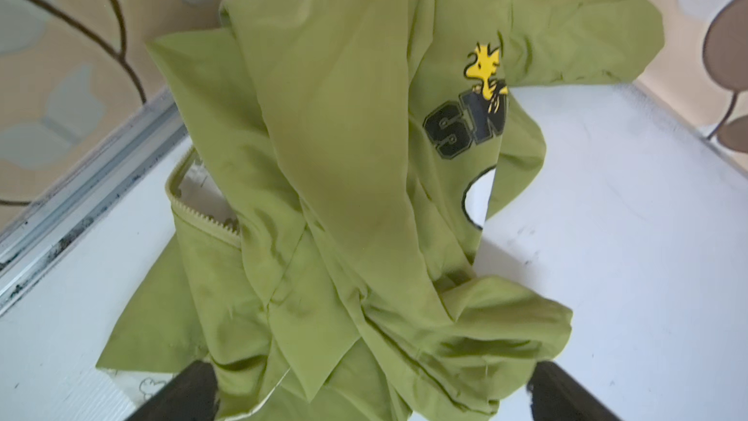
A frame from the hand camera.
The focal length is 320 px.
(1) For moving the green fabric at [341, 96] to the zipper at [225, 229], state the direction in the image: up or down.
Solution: down
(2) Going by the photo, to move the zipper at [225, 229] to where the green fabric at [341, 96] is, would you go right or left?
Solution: right
